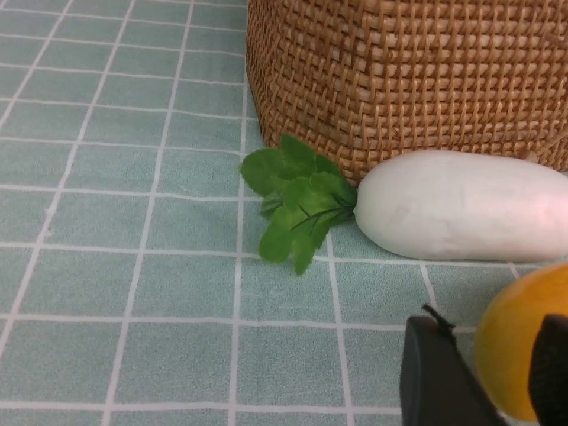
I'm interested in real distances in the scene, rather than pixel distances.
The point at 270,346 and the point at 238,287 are 3 cm apart.
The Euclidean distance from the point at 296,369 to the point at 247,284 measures 5 cm.
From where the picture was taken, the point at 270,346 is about 23 cm away.
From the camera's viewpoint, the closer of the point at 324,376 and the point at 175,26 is the point at 324,376.
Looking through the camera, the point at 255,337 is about 23 cm away.
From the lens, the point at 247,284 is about 25 cm away.
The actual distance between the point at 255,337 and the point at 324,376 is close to 3 cm.
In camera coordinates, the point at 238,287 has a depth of 25 cm.
